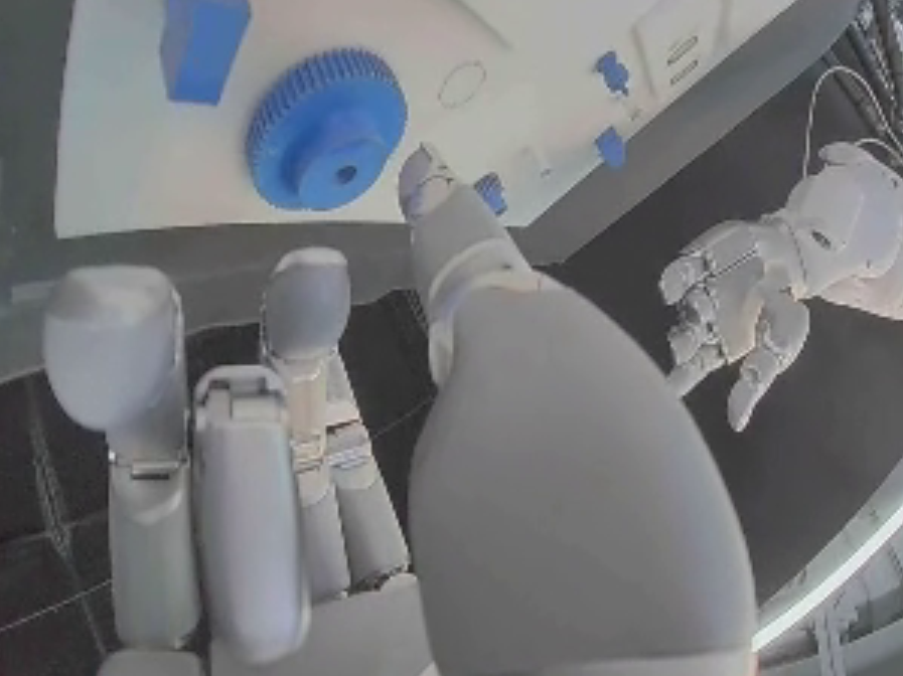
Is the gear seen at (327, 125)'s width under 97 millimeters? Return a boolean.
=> true
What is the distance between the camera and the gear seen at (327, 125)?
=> 120 millimeters.
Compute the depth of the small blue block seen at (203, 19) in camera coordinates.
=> Its depth is about 61 millimeters.
